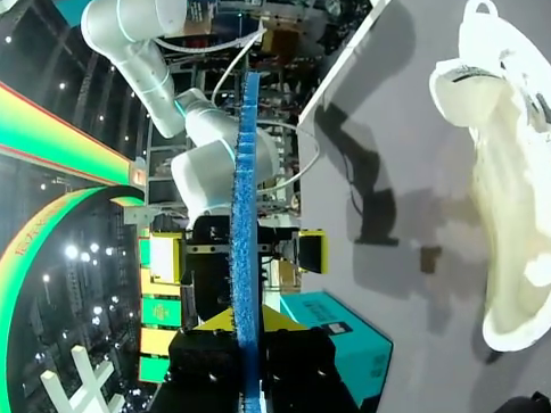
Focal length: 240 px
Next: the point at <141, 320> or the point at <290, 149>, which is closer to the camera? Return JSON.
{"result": "point at <290, 149>"}

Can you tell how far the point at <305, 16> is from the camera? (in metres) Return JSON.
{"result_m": 2.03}

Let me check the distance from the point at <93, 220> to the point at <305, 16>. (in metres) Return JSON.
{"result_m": 5.88}

